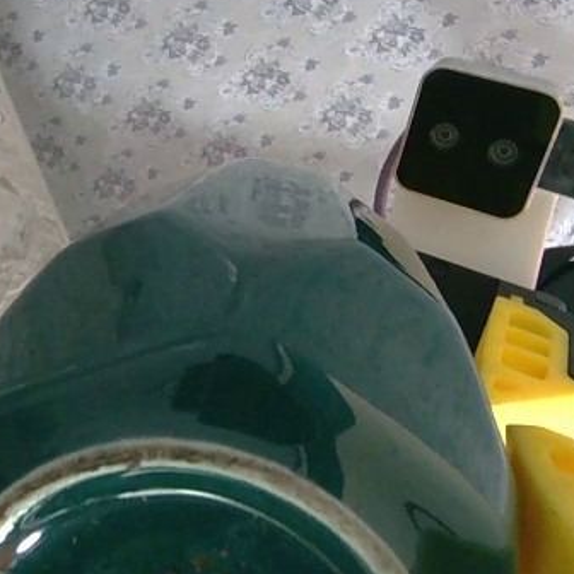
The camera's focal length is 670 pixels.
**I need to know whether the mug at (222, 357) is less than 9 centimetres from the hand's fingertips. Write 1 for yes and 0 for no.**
1

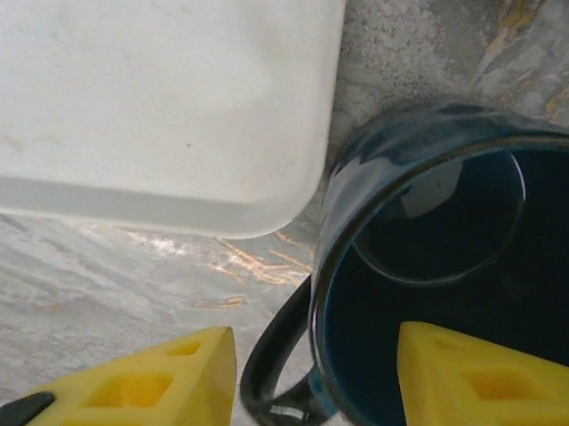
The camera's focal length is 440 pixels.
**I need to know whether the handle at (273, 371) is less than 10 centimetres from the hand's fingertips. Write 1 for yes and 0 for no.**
1

